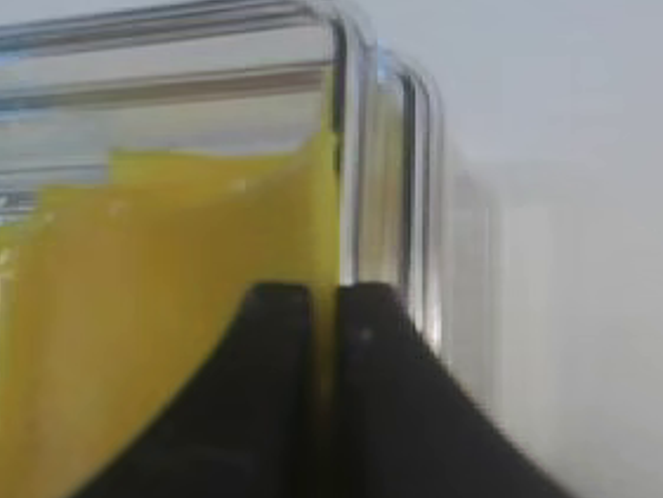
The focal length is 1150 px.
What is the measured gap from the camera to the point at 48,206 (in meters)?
0.198

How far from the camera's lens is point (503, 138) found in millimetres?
203

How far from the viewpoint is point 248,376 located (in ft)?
0.316

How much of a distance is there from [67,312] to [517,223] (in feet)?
0.253

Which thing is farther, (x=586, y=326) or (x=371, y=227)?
(x=586, y=326)

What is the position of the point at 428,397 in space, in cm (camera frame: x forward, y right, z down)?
(9.4, 0.8, 1.2)

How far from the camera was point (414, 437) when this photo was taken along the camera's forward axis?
8.7cm

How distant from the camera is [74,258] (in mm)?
189

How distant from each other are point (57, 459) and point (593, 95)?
0.106 m

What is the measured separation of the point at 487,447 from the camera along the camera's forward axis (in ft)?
0.281

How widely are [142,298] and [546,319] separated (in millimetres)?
67

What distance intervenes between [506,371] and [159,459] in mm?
119

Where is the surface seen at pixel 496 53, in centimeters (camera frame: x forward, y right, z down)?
(20.6, 3.0, -3.5)

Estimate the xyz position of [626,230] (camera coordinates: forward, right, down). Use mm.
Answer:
(191, 49, -3)

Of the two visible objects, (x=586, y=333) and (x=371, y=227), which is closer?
(x=371, y=227)

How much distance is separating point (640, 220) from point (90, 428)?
0.094 m

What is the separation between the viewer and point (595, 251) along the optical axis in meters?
0.192

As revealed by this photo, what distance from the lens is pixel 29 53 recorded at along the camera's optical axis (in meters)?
0.164

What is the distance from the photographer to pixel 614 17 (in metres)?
0.198

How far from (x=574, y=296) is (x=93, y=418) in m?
0.080
